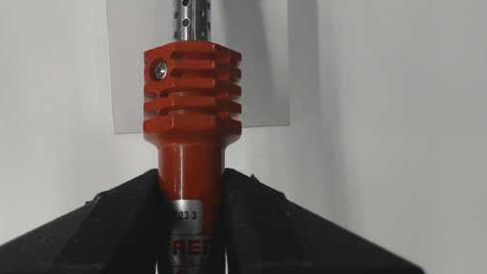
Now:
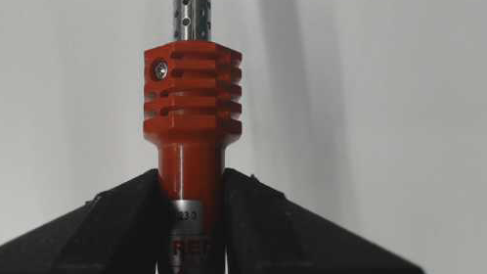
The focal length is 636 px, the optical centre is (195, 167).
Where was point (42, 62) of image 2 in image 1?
hidden
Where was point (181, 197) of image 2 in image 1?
moved
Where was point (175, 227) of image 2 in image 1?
moved
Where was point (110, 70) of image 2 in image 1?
hidden
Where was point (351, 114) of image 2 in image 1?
out of view
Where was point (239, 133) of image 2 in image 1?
on the gripper
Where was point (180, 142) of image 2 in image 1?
moved
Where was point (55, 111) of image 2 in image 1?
out of view
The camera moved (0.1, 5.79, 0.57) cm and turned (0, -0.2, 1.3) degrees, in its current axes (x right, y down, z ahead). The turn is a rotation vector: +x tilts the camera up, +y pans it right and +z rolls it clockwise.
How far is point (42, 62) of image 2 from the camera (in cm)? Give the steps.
Match in image 1: hidden, so can't triangulate
Depth by eye ≈ 20.9 cm
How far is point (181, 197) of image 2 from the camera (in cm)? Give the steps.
Match in image 1: it moved, so can't triangulate
Depth by eye ≈ 14.9 cm
